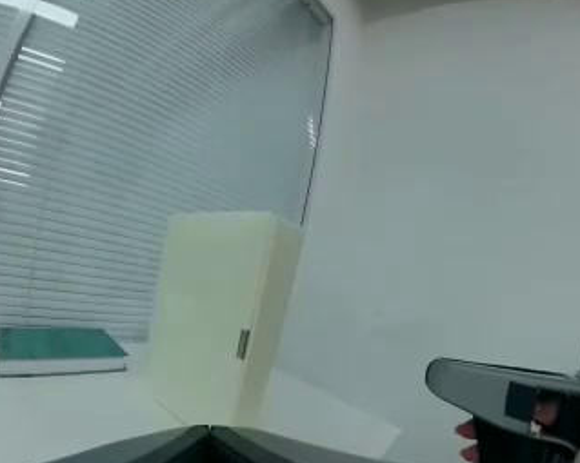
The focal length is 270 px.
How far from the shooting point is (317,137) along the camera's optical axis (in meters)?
1.263

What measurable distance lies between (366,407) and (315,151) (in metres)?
1.071

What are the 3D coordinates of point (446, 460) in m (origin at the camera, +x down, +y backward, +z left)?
(0.777, -0.775, -0.637)

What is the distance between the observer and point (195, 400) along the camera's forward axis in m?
0.323

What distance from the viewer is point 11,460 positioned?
12.6cm

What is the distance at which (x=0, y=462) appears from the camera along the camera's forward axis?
11.5cm

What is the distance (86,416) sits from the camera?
257 millimetres

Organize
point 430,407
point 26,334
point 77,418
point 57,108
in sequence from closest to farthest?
point 77,418, point 26,334, point 57,108, point 430,407

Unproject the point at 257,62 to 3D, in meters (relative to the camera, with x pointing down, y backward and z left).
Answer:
(-0.610, -0.952, 0.089)

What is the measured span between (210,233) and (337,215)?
2.752ft

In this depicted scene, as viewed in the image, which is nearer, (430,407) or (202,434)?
(202,434)

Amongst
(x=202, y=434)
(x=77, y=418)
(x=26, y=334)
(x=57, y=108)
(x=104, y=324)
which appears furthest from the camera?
(x=104, y=324)

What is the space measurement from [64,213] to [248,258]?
0.481m

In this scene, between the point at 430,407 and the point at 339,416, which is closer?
the point at 339,416

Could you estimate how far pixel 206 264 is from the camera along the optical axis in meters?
0.368

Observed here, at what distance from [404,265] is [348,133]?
59.1 cm

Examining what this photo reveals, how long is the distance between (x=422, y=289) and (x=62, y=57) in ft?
4.107

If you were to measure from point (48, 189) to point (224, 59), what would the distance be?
0.673 metres

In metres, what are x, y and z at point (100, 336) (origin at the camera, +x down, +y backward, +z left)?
(0.230, -0.489, 0.422)

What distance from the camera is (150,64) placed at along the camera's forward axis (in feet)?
2.103

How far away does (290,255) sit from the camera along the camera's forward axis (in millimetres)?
353

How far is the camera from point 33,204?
1.423 feet

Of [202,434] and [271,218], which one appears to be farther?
[271,218]
